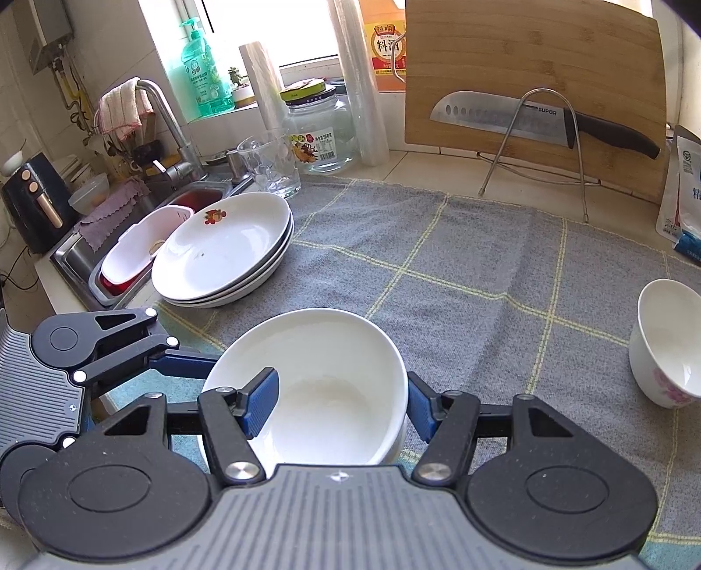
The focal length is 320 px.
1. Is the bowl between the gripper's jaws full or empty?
Empty
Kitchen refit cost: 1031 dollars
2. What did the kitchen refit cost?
1031 dollars
3. Tell me the distance from the viewpoint to the white bowl at column 316, row 386.
Roughly 0.164 m from the viewpoint.
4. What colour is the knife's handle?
Black
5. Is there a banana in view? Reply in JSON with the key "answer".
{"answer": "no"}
6. So how far is pixel column 327, row 451 from the white bowl at column 316, row 386?
Estimated: 0.036 m.
